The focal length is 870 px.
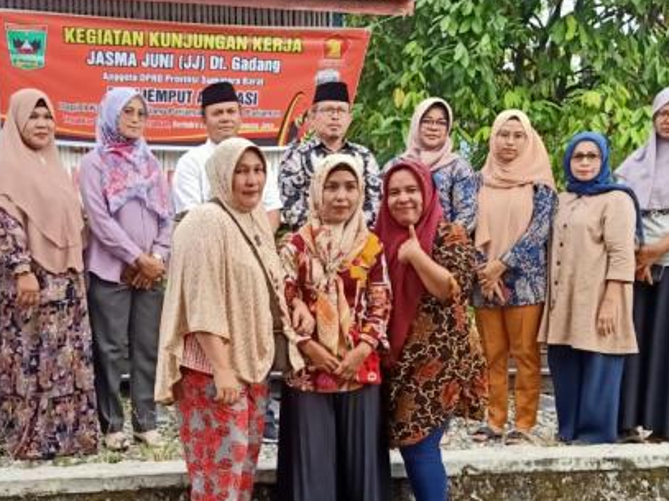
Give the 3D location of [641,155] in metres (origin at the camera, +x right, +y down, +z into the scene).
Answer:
(1.42, -0.44, 4.35)

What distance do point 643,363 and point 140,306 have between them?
2372mm

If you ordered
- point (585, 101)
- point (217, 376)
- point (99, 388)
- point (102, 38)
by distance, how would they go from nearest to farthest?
point (217, 376) < point (99, 388) < point (102, 38) < point (585, 101)

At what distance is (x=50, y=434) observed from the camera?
3.49 m

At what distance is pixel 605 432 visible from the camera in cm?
408

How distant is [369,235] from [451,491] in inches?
43.3

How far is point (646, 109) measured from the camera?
29.5ft

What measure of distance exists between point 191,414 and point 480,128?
256 inches

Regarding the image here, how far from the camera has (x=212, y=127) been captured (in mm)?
3851

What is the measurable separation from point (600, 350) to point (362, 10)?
463 centimetres

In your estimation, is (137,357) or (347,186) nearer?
(347,186)

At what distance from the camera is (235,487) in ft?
9.31

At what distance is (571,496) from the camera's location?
3.52 meters

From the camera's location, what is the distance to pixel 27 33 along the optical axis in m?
7.02

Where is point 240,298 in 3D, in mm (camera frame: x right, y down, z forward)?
(-306, 156, 2811)

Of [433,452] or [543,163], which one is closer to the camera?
[433,452]

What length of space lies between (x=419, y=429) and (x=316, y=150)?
1.38 m

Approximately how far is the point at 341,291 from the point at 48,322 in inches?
52.3

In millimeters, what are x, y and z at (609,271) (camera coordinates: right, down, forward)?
(1183, 103, 3985)

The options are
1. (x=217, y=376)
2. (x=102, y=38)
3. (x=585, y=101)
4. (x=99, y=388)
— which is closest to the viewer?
(x=217, y=376)

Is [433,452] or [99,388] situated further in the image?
[99,388]

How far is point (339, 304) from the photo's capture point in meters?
2.93

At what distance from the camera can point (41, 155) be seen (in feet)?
11.6
